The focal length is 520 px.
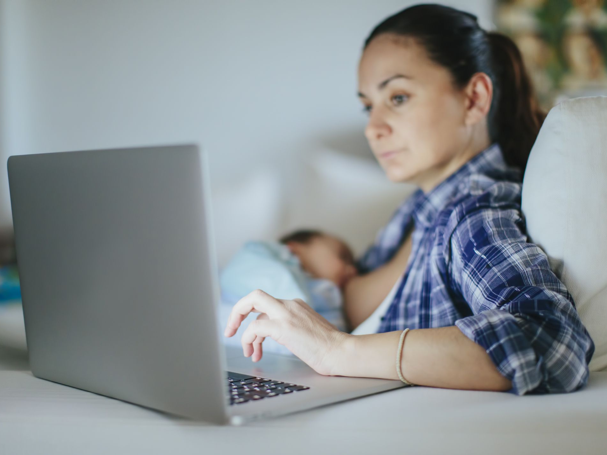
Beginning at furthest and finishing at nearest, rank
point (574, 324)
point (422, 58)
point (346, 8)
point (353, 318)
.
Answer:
point (346, 8) → point (353, 318) → point (422, 58) → point (574, 324)

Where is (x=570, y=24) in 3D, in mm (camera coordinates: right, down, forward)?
(1121, -852, 2147)

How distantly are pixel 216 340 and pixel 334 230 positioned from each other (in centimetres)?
135

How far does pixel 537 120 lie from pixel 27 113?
2.26m

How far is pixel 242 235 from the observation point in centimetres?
190

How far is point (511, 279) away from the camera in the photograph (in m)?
0.73

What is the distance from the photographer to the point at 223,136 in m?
2.38

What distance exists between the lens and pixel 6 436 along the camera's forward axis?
23.7 inches

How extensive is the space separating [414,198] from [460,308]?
613mm

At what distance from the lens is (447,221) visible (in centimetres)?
96

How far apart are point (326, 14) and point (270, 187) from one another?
0.86 m

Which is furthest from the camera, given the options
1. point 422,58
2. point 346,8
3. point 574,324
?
point 346,8

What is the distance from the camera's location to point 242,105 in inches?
93.0

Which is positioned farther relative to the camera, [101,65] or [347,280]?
[101,65]

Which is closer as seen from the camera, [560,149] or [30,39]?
[560,149]

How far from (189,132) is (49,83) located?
710 mm

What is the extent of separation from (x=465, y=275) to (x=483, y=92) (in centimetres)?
53

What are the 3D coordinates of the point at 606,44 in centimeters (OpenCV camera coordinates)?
(128, -77, 216)

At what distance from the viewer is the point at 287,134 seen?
92.0 inches

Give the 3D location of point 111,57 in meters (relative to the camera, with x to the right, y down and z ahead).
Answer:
(-0.89, -0.79, 2.42)

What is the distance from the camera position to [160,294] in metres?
0.55

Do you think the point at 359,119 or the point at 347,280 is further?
the point at 359,119

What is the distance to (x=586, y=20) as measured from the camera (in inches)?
84.5
